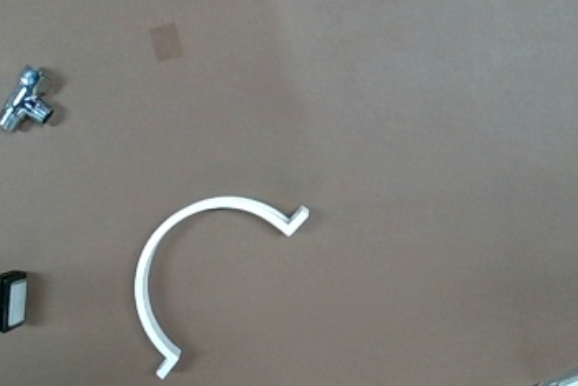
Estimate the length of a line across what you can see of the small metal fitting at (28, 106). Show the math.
Actual span ~ 5.4 cm
Opposite edges: (17, 128), (46, 75)
Span in the image = sqrt((46 - 17)**2 + (128 - 75)**2) = 60 px
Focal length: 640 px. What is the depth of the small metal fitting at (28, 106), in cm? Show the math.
Depth = focal length * actual span / span in the image = 640 * 5.4 / 60 = 57.6 cm
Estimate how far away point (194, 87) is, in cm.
56.0
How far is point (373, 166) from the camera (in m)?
0.57
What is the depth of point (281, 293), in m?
0.58
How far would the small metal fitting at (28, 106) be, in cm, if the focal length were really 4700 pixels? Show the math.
Depth = focal length * actual span / span in the image = 4700 * 5.4 / 60 = 423.0 cm
